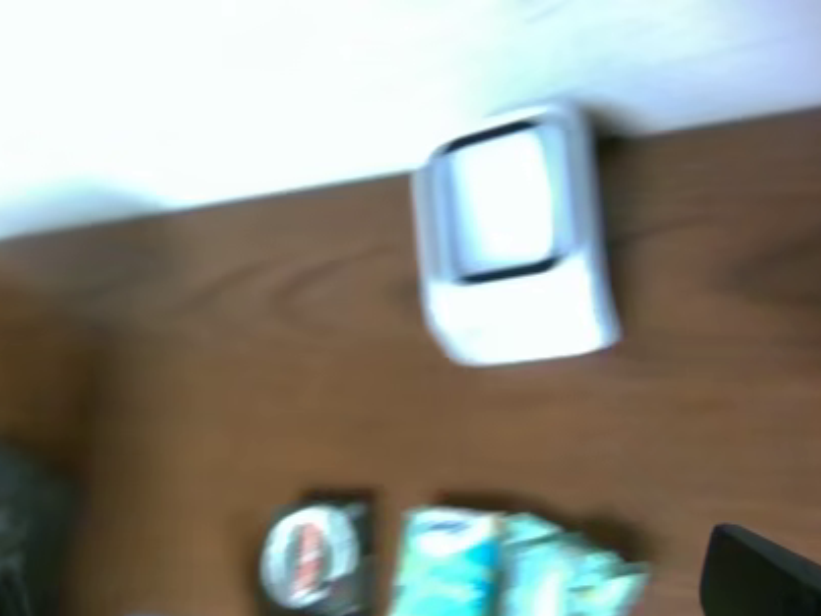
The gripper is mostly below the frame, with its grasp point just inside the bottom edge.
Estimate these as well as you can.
Compared with the fingertips, the teal packet at (x=444, y=590) sits off to the side by 4.9cm right.
For the fingertips to be even with the teal packet at (x=444, y=590), the arm must advance 18.8cm.
